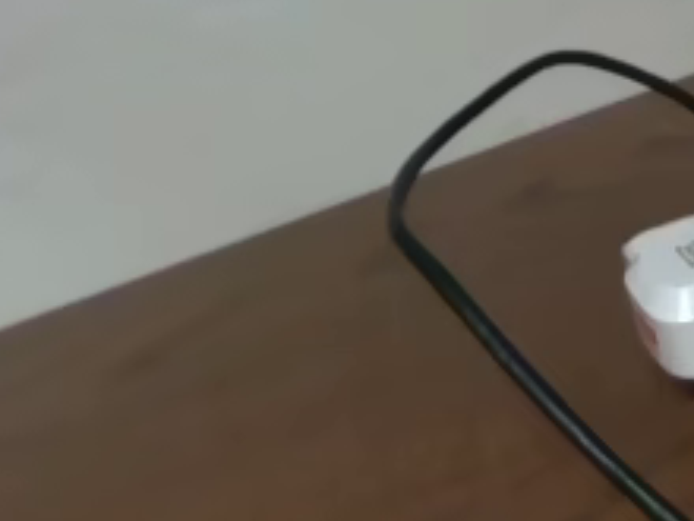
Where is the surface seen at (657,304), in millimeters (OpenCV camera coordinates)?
(106, 15, 338)

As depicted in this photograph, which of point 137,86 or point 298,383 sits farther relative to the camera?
point 137,86

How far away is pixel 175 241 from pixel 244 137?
0.078 metres

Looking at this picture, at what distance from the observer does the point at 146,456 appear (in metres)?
0.469

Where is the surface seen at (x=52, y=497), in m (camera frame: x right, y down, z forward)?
(-0.125, 0.103, 0.468)

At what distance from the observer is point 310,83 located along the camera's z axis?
0.602m

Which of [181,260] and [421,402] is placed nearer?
[421,402]

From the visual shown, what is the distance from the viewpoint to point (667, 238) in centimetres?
35.5

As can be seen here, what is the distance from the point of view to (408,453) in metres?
0.399

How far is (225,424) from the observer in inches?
18.44

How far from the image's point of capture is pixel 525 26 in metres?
0.598

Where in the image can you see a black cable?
(582,427)

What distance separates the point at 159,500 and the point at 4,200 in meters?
0.250

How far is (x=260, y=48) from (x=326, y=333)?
7.14 inches

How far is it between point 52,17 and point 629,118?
326mm

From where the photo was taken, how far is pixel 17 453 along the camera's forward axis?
1.695 feet

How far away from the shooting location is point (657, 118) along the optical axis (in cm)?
58.0

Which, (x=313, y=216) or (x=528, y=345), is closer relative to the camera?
(x=528, y=345)
